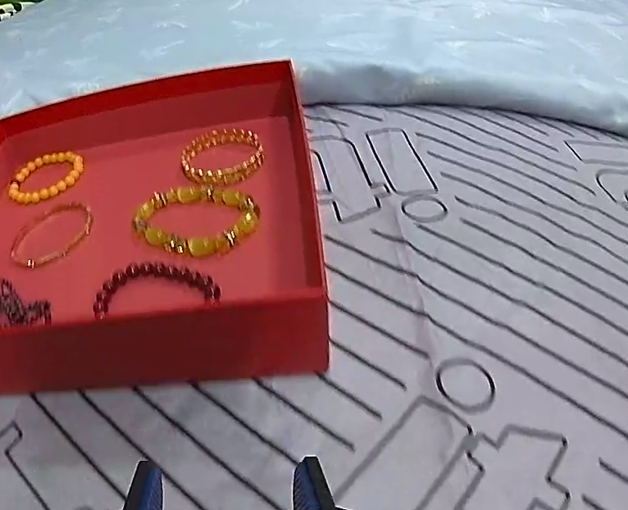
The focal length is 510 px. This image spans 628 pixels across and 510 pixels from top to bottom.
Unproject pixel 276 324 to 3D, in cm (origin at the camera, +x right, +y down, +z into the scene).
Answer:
(-1.4, 2.6, 18.7)

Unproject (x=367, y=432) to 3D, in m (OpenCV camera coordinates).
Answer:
(0.023, 0.069, 0.192)

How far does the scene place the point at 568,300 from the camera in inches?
9.36

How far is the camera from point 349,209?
0.294 meters

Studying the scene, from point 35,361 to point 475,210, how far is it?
24.6 cm

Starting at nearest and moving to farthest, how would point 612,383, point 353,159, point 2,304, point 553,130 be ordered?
1. point 612,383
2. point 2,304
3. point 353,159
4. point 553,130

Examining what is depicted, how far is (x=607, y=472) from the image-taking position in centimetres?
17.0

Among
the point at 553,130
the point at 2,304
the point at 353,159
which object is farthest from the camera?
the point at 553,130

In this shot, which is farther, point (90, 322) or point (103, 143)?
point (103, 143)

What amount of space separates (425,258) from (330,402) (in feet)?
0.320

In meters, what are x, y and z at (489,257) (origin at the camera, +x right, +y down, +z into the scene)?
(0.093, -0.001, 0.261)

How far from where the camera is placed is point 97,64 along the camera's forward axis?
42.5cm

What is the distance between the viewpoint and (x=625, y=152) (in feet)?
1.146

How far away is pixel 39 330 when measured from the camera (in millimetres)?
175

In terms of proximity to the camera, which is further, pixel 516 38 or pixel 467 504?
pixel 516 38

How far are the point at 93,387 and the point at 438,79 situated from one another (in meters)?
0.320

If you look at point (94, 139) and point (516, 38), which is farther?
point (516, 38)

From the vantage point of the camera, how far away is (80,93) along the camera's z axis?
1.257 ft

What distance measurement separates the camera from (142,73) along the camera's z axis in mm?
394

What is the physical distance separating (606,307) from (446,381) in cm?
10.5

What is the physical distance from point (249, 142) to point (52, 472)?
0.251 metres

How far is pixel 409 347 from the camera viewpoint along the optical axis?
22.1 cm

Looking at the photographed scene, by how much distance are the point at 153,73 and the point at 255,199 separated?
17.3 cm
